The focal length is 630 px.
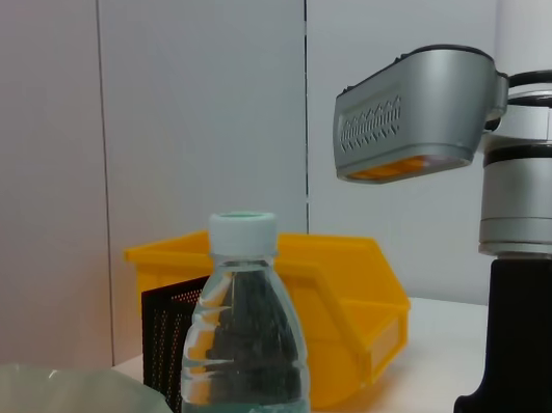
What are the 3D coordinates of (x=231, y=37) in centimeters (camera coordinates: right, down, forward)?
(-5.5, -20.9, 78.3)

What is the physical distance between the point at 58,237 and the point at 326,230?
48.2 cm

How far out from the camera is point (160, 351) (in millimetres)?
437

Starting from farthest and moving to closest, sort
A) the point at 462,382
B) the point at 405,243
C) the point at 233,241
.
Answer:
the point at 405,243 > the point at 462,382 > the point at 233,241

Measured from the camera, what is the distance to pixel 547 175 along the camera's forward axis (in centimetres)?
29.9

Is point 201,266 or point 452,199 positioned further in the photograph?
point 452,199

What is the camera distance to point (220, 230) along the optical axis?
0.939ft

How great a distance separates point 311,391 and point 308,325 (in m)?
0.055

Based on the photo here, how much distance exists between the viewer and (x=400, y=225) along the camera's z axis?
90.5cm

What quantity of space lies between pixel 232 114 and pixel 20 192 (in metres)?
0.324

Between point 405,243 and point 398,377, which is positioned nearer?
point 398,377

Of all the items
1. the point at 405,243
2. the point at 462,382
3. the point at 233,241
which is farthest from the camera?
the point at 405,243

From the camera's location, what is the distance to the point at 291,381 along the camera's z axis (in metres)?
0.284

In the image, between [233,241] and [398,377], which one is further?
[398,377]

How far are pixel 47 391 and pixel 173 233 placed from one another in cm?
27.9

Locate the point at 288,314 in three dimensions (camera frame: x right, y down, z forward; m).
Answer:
(0.006, 0.051, 0.295)

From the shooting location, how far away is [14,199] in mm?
520

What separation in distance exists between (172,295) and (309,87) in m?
0.557

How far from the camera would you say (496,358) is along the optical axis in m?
0.309

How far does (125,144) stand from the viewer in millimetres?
628

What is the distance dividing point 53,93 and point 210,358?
35.7 cm

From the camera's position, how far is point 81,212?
1.908 ft

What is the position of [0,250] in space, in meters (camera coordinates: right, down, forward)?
(-0.220, 0.035, 0.511)
